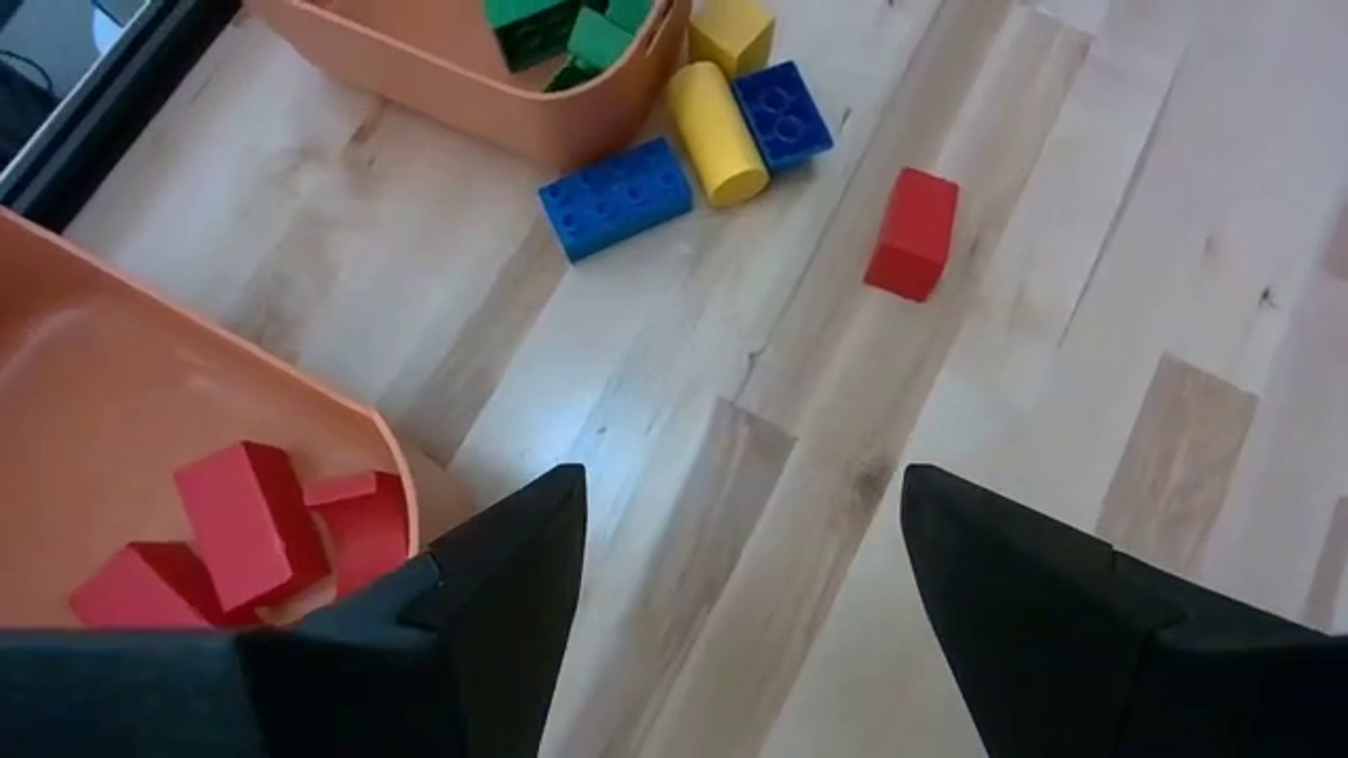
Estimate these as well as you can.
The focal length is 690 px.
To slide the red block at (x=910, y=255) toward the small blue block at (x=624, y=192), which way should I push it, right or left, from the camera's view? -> left
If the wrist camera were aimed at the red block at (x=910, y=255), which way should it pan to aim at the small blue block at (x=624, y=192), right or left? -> left
